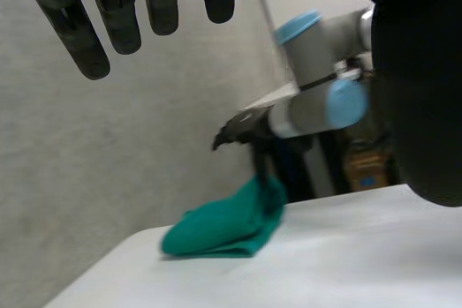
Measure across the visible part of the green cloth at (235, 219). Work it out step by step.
Physical size ≈ 22.4 cm
Opposite edges: (192, 257), (280, 181)
Apparent size = sqrt((280 - 192)^2 + (257 - 181)^2) = 116 px
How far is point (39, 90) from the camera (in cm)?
77.7
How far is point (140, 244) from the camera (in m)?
0.828
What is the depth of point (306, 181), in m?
1.929
